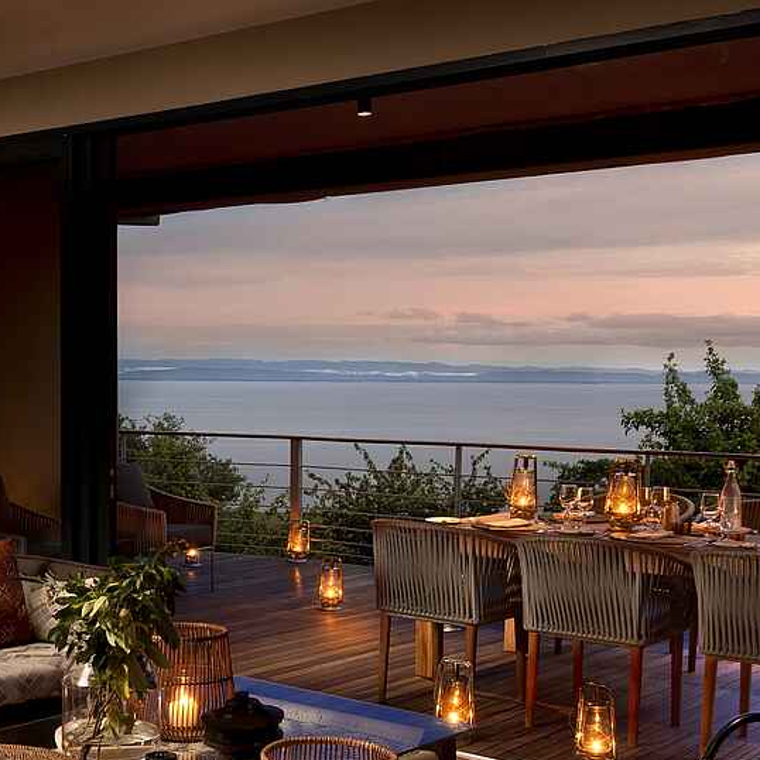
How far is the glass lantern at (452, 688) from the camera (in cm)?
549.7
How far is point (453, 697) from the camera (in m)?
5.423
